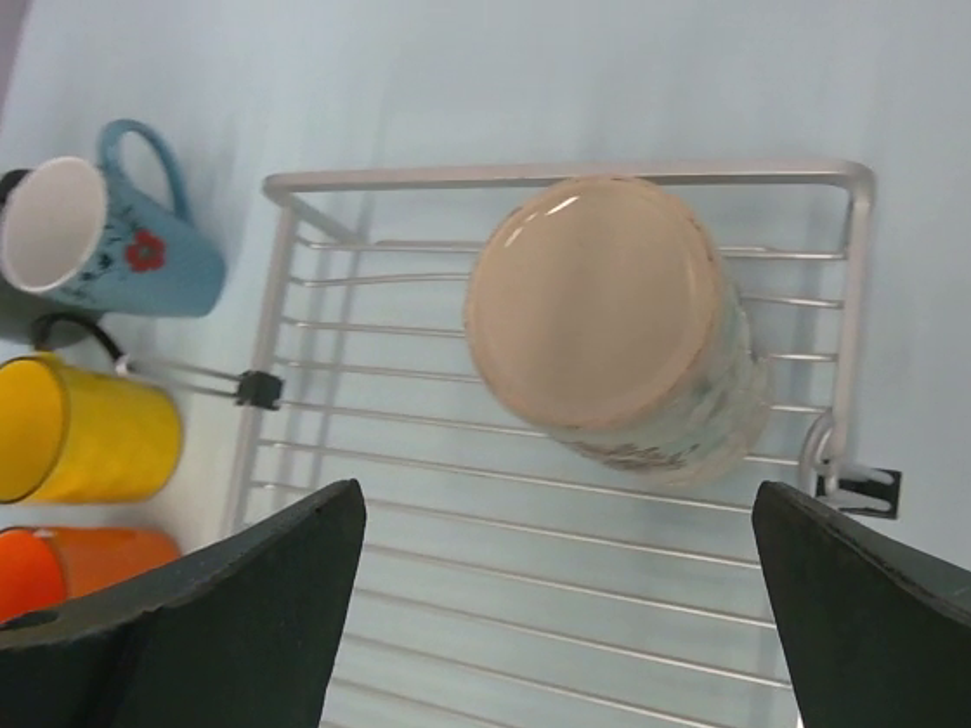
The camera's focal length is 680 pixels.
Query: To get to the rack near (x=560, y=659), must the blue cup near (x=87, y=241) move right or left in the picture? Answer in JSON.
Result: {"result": "right"}
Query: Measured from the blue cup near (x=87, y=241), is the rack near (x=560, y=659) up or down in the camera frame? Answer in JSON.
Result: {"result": "down"}
